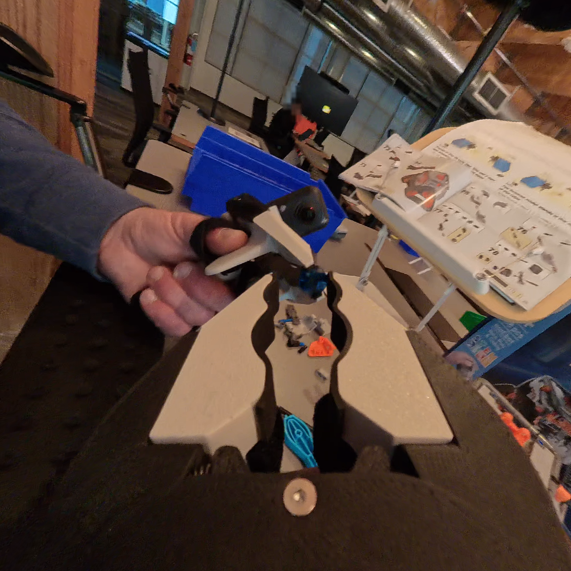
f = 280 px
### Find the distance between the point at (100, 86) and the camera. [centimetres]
about 401.7 centimetres

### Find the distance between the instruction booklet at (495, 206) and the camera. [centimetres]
about 39.3 centimetres

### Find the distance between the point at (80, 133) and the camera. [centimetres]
about 51.1 centimetres

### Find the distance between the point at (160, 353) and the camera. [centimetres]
about 25.5 centimetres

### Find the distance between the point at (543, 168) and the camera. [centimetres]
about 41.2 centimetres

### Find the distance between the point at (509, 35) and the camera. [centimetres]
about 379.0 centimetres

